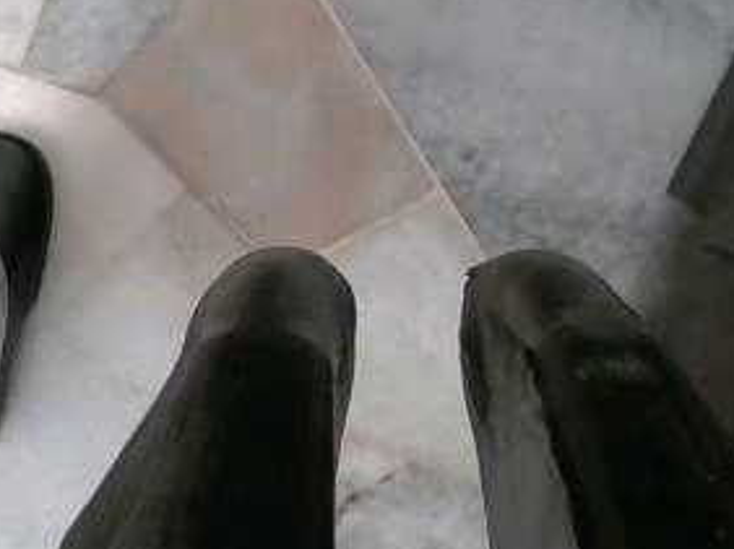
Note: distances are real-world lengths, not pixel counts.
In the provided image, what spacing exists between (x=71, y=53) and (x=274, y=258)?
558mm

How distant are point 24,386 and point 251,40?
9.86 inches

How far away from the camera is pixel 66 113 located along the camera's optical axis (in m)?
0.613

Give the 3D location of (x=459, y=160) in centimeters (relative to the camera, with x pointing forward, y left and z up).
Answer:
(66.8, -5.7, 7.2)

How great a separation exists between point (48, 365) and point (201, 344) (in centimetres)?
58.8

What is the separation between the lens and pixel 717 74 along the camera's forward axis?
69.7 centimetres

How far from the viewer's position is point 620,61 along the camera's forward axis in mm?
680

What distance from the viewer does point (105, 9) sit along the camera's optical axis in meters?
0.608

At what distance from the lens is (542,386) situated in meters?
0.076

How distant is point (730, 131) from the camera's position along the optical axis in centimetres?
65.7

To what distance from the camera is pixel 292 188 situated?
0.648 m

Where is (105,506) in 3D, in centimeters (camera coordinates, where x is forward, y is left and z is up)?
(6.6, 1.7, -1.5)

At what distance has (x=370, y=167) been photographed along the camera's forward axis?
65.6 centimetres

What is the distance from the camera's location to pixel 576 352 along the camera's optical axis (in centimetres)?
7.7

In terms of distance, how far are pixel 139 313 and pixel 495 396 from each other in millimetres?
569

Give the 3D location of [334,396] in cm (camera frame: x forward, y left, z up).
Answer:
(7.5, 0.3, -0.9)

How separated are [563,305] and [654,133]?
64.0 centimetres

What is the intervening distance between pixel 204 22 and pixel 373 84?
0.110 m
